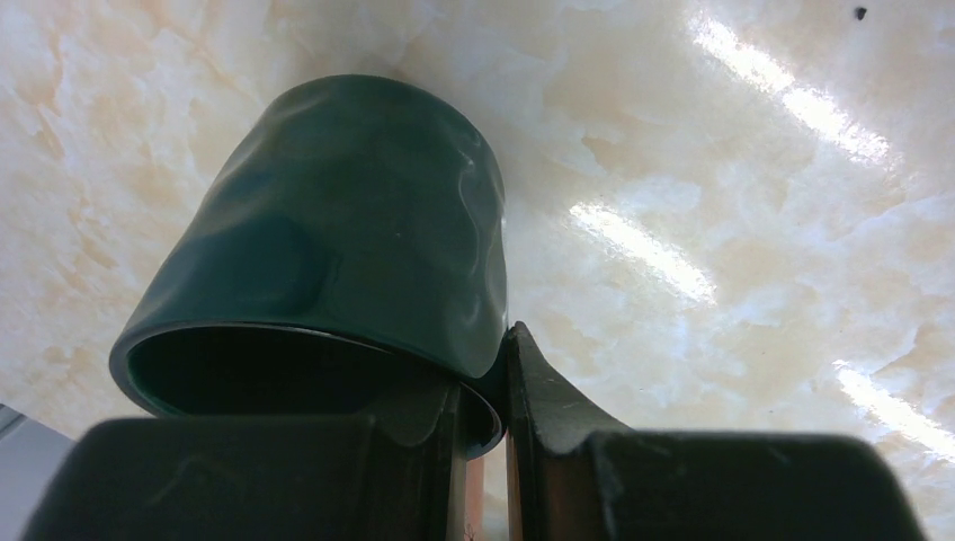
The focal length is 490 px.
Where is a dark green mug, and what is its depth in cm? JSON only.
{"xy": [329, 284], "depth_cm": 9.0}
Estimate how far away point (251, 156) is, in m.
0.112
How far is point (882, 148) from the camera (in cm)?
13.5
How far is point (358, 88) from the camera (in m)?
0.125
